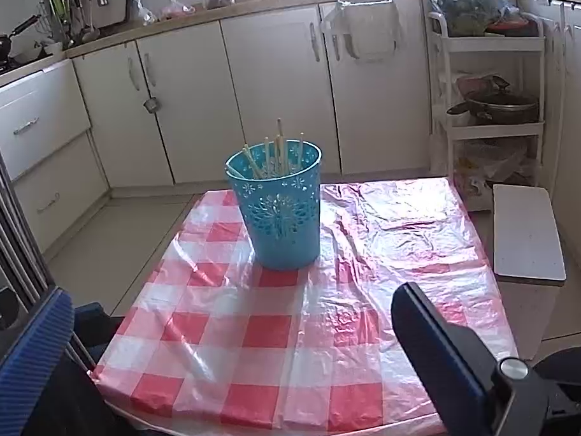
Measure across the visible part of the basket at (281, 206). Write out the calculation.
True span ≈ 11.0 cm
Opposite edges: (239, 204), (319, 204)
Apparent span = 319 − 239 = 80 px
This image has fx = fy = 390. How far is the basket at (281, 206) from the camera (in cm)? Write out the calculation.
Distance from the camera = focal length × true span ÷ apparent span = 390 × 11.0 ÷ 80 = 53.6 cm
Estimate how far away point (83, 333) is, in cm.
87.6
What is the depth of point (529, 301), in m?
0.60
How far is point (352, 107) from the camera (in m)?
1.39
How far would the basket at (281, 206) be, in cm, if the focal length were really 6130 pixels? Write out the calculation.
Distance from the camera = focal length × true span ÷ apparent span = 6130 × 11.0 ÷ 80 = 842.9 cm
